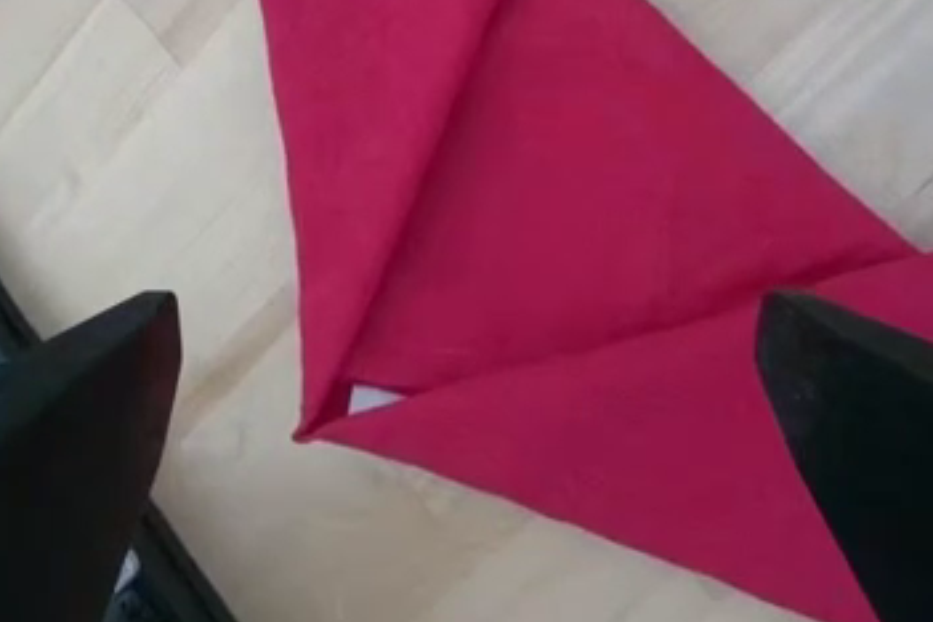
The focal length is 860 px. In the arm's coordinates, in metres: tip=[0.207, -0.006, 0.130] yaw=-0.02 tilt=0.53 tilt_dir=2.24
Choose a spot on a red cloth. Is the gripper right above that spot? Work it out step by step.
Red cloth: pixel (559, 203)
Spot straight below the gripper: (612, 278)
Gap right in the picture ≈ -0.014 m
Gap up in the picture ≈ 0.022 m
Picture right, in the arm's axes = (cos(yaw), sin(yaw)) = (cos(-0.02), sin(-0.02)) = (1.000, -0.020)
Picture up, in the arm's axes = (-sin(yaw), cos(yaw)) = (0.020, 1.000)
Move = gap right × picture right + gap up × picture up = -0.014 × (1.000, -0.020) + 0.022 × (0.020, 1.000) = (-0.014, 0.022) m
Target = tip + move = (0.207, -0.006) + (-0.014, 0.022) = (0.193, 0.016) m
Distance to move = √((-0.014)² + 0.022²) = 0.026 m
Lined up (within 0.02 m)? 0.026 ≥ 0.02, so no
